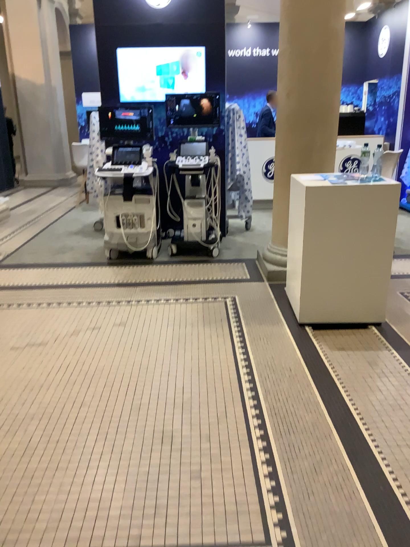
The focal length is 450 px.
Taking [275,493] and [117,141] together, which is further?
[117,141]

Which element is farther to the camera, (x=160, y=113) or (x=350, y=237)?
(x=160, y=113)

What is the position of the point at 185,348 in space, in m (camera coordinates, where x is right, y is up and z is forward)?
(-0.12, -0.53, 2.97)

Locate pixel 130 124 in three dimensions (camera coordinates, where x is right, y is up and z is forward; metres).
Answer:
(-0.76, 1.48, 4.68)

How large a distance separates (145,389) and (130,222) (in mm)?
2656

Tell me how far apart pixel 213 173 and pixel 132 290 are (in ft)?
5.30

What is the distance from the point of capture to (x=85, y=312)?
3.59m

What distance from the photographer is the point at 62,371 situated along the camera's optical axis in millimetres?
2695

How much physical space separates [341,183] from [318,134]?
1.06 m

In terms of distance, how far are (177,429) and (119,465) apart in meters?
0.34

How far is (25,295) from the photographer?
3961mm

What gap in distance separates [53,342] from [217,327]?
3.74ft

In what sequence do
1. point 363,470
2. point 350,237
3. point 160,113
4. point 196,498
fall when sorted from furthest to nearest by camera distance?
1. point 160,113
2. point 350,237
3. point 363,470
4. point 196,498

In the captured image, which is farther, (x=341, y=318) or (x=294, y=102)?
(x=294, y=102)

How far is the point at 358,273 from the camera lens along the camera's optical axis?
3111 millimetres

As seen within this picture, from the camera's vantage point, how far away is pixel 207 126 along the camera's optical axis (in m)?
4.92

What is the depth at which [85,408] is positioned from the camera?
92.3 inches

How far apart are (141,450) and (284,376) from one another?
0.95 m

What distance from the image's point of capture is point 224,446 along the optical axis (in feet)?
6.71

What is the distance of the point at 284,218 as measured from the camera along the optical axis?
412 cm

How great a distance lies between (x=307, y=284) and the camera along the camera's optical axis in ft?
10.2

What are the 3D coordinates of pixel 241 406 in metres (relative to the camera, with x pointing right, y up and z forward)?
(0.19, -0.71, 2.34)

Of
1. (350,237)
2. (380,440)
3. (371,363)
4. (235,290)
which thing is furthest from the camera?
(235,290)
